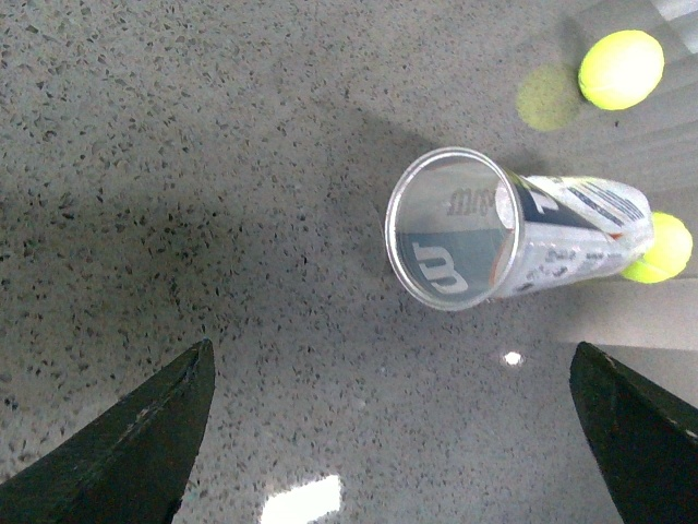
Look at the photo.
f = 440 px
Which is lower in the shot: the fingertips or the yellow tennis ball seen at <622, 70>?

The fingertips are lower in the shot.

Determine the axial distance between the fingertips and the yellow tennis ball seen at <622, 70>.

Approx. 33.6 centimetres.

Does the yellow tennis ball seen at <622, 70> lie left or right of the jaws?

Hmm, right.

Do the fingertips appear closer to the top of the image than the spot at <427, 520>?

Yes.

